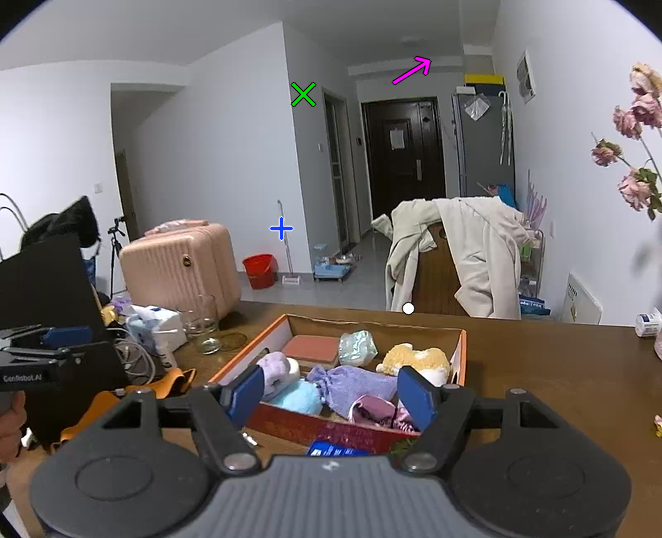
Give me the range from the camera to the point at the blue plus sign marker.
2.95 metres from the camera.
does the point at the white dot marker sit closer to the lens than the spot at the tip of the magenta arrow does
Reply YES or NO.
YES.
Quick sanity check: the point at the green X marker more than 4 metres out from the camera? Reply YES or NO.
NO.
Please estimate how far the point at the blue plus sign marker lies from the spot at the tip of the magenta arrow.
3.22 metres
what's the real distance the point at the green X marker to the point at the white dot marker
Best guess: 2.56 metres.
